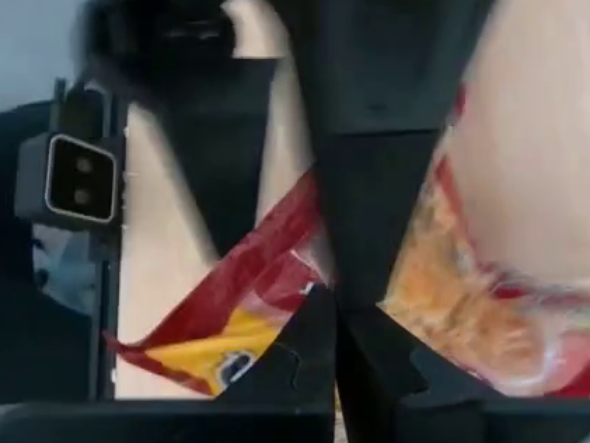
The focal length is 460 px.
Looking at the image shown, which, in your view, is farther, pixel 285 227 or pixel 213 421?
pixel 285 227

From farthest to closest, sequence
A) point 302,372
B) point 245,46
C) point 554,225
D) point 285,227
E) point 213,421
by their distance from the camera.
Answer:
point 245,46 > point 554,225 > point 285,227 > point 302,372 > point 213,421

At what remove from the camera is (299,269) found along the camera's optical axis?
121 millimetres

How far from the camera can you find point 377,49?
76 millimetres

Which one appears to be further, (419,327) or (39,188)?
(39,188)

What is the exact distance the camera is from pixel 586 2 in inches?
7.63

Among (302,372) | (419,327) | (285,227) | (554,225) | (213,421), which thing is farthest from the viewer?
(554,225)

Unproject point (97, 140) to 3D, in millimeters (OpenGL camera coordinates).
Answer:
(-118, 48, -271)

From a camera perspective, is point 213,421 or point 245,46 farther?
point 245,46

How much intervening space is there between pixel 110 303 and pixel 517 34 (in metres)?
0.255

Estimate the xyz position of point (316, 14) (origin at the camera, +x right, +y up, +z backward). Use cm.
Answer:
(0.3, 3.1, -6.9)

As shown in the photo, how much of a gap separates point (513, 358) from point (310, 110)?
121 millimetres

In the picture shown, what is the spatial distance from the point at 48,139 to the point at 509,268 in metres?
0.231

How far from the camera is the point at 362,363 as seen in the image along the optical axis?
0.073m

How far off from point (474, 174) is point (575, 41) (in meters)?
0.070

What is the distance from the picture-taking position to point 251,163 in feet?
0.481

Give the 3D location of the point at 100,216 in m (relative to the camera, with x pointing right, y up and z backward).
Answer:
(-0.110, 0.003, -0.256)

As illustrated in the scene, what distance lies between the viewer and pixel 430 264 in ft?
0.479

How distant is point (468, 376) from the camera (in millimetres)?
64

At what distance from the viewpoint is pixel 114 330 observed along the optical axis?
0.260 meters

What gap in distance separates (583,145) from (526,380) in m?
0.098

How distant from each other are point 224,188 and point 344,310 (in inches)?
2.64

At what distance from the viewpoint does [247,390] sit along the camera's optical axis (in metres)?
0.060
